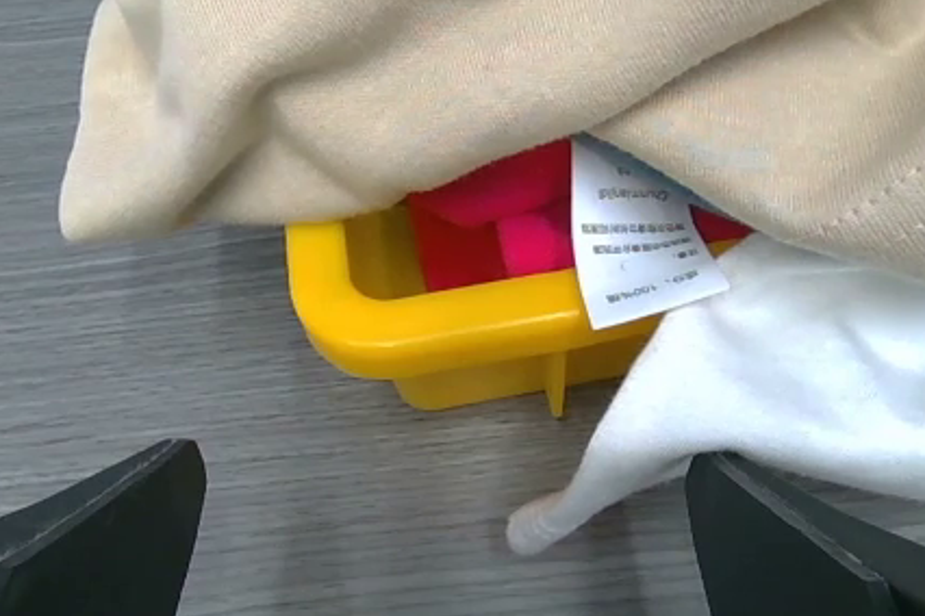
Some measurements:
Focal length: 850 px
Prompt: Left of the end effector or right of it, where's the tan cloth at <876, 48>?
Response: Confirmed: right.

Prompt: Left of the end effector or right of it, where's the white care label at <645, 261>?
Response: Confirmed: right.

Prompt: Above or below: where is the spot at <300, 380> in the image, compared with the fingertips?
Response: The spot at <300, 380> appears above the fingertips in the image.

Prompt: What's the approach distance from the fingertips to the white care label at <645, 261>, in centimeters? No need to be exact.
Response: 3 centimeters along the approach axis.

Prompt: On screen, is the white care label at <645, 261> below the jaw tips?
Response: No.

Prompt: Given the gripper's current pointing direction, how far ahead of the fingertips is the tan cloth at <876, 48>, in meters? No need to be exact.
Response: Approximately 0.04 meters.

